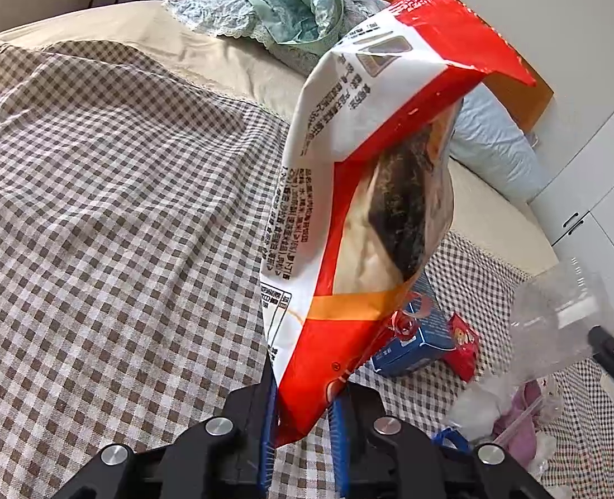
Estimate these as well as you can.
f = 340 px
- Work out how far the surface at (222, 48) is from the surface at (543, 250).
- Best guess: 116.8cm.
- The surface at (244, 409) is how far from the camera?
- It's 8.2cm away.
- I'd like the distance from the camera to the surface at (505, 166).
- About 102.6cm.
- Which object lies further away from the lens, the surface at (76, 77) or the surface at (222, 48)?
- the surface at (222, 48)
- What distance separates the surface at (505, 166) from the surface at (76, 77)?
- Just about 120.0cm.
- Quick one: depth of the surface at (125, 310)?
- Looks like 19.4cm.
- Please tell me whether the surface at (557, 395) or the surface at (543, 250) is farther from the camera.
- The surface at (543, 250).
